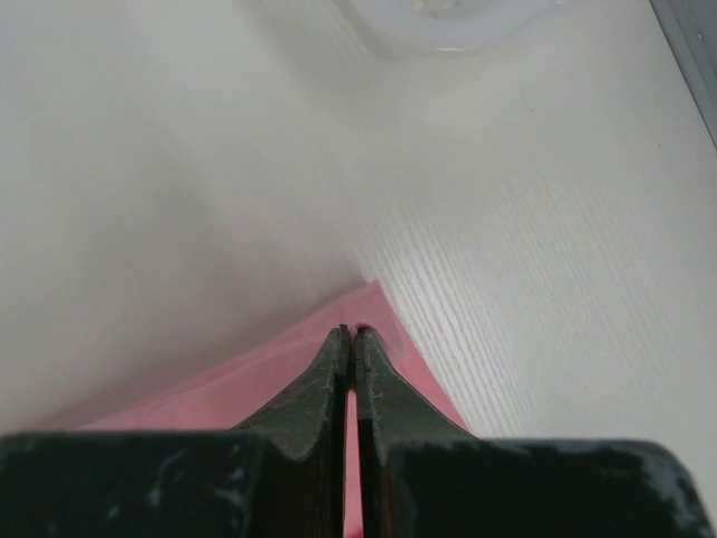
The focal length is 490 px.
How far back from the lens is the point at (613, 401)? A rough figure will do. Approx. 29cm.
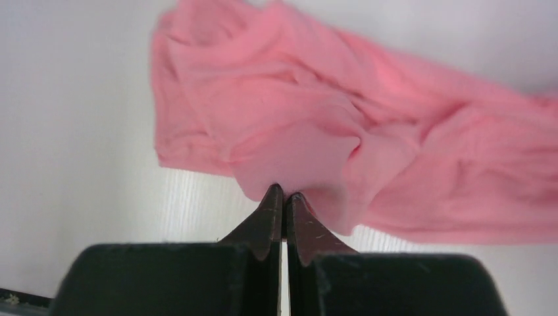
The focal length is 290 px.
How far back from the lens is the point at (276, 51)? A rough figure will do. Approx. 25cm.
